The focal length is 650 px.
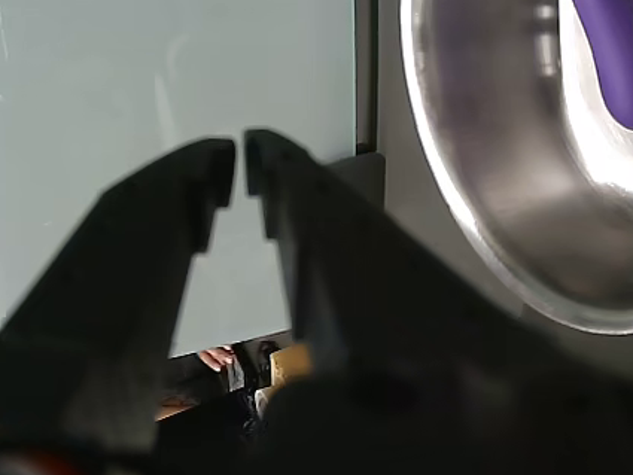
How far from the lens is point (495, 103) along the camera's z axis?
33.1cm

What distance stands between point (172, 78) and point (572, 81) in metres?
0.31

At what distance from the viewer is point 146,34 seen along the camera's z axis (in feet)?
1.56

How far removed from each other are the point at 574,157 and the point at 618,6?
0.344 feet

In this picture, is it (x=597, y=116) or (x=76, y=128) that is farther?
(x=76, y=128)

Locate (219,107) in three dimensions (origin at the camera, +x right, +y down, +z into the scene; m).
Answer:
(-0.080, -0.107, 0.524)

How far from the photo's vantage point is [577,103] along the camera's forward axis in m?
0.33

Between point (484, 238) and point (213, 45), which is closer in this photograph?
point (484, 238)

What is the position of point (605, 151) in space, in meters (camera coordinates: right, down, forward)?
(0.158, -0.045, 0.318)

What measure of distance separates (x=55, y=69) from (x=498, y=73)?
1.081ft

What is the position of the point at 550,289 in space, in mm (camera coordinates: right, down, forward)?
(104, 24, 270)

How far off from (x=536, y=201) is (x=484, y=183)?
31 mm

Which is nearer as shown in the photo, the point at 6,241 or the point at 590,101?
the point at 590,101

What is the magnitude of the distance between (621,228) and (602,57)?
0.09m

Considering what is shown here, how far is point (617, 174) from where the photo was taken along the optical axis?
31.3 cm

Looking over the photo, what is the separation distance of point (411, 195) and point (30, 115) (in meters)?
0.32

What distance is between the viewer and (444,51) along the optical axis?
32.1 centimetres

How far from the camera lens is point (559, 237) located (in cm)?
30.4

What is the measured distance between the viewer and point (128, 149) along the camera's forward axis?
1.669 ft

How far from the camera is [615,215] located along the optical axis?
308 millimetres

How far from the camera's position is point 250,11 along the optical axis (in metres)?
0.50
